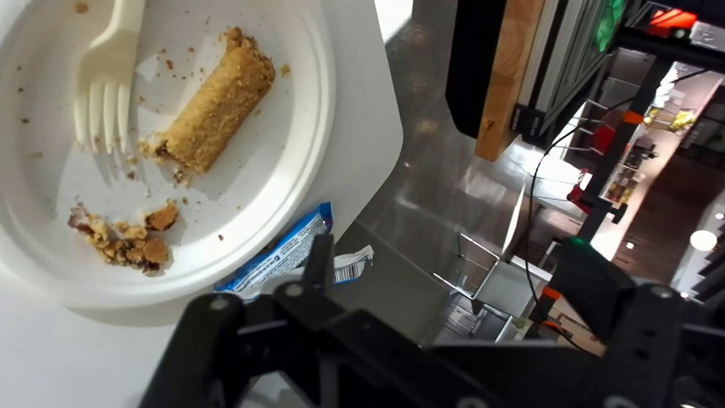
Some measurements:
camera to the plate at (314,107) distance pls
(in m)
0.306 m.
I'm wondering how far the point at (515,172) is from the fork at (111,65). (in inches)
168.1 in.
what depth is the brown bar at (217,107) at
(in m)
0.239 m.
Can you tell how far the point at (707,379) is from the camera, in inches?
4.4 in.
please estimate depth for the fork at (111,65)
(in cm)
19.2 cm.
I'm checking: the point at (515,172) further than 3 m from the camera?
Yes.
